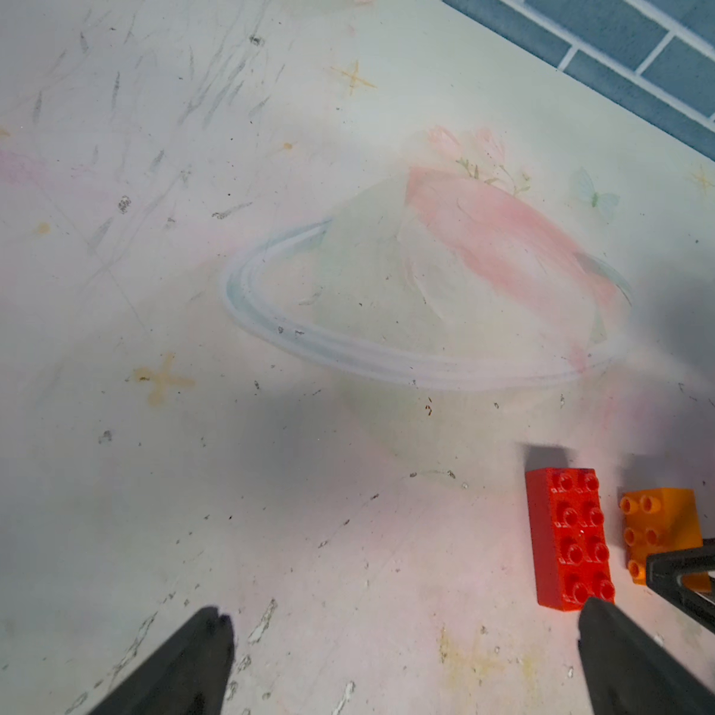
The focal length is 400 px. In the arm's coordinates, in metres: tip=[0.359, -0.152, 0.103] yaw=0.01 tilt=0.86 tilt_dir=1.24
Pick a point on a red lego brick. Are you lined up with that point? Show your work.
Red lego brick: pixel (566, 517)
Where the gripper would land if lowered straight down: (330, 572)
Error right in the image ≈ 0.113 m
Error up in the image ≈ 0.021 m
Image right, in the arm's axes = (cos(yaw), sin(yaw)) = (cos(0.01), sin(0.01)) = (1.000, 0.010)
Image up, in the arm's axes = (-sin(yaw), cos(yaw)) = (-0.010, 1.000)
Move = error right × image right + error up × image up = 0.113 × (1.000, 0.010) + 0.021 × (-0.010, 1.000) = (0.113, 0.022) m
Target = tip + move = (0.359, -0.152) + (0.113, 0.022) = (0.472, -0.130) m
Distance to move = √(0.113² + 0.022²) = 0.115 m
Lined up (within 0.02 m)? 0.115 ≥ 0.02, so no
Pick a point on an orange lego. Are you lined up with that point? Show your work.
Orange lego: pixel (661, 519)
Where the gripper would land if lowered straight down: (330, 572)
Error right in the image ≈ 0.165 m
Error up in the image ≈ 0.020 m
Image right, in the arm's axes = (cos(yaw), sin(yaw)) = (cos(0.01), sin(0.01)) = (1.000, 0.010)
Image up, in the arm's axes = (-sin(yaw), cos(yaw)) = (-0.010, 1.000)
Move = error right × image right + error up × image up = 0.165 × (1.000, 0.010) + 0.020 × (-0.010, 1.000) = (0.165, 0.022) m
Target = tip + move = (0.359, -0.152) + (0.165, 0.022) = (0.524, -0.130) m
Distance to move = √(0.165² + 0.022²) = 0.166 m
Lined up (within 0.02 m)? 0.166 ≥ 0.02, so no
